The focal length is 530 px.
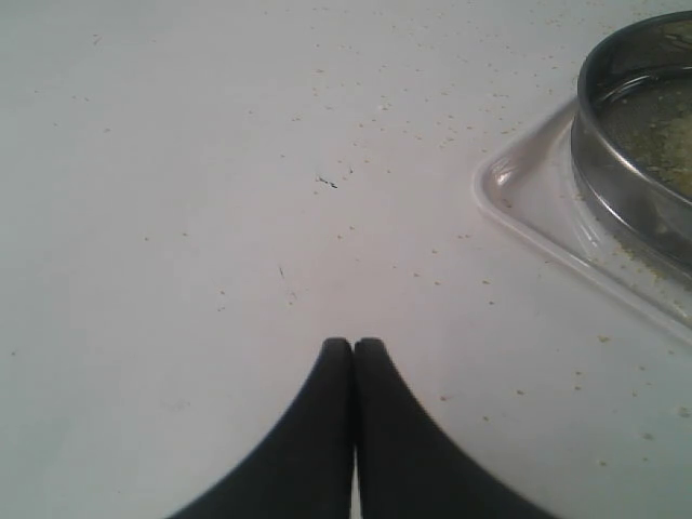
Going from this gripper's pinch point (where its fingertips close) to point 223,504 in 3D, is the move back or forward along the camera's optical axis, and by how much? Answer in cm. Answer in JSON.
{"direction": "back", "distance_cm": 5.8}

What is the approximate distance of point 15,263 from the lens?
0.28m

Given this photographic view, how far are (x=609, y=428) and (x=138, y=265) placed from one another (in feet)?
0.76

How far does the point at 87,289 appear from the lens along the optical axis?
10.57 inches

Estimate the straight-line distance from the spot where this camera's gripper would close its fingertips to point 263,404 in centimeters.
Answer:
11.9

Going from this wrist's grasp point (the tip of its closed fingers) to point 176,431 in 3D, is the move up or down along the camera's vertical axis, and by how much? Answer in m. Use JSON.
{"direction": "down", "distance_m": 0.048}

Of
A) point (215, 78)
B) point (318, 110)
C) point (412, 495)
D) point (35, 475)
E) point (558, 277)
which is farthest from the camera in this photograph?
point (215, 78)

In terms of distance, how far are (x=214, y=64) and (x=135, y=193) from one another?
0.14 meters

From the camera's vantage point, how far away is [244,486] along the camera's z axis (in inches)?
2.58

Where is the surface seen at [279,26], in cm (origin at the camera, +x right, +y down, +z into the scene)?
(-5.4, -17.5, 44.7)

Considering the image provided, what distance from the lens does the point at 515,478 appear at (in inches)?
8.05

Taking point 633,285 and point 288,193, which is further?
point 288,193

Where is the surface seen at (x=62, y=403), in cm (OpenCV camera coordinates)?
(-12.0, 7.1, 22.8)

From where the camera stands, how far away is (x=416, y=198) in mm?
306

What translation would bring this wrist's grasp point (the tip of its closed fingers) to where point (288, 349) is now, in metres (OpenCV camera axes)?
(-0.027, 0.020, 0.123)

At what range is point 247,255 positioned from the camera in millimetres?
281

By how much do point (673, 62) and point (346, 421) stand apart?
0.36 meters

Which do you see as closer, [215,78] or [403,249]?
[403,249]

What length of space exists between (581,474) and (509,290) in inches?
3.41

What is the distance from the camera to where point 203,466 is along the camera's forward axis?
8.25 inches

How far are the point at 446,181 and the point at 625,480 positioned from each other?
0.570 ft

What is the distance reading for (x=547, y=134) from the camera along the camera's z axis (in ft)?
1.09

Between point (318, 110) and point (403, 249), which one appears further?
point (318, 110)

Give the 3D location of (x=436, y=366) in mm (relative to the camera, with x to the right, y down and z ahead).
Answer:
(41, 58, 236)

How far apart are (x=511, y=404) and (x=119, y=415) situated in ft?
0.54

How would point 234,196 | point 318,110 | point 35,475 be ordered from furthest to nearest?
point 318,110, point 234,196, point 35,475

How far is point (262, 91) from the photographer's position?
1.261 ft
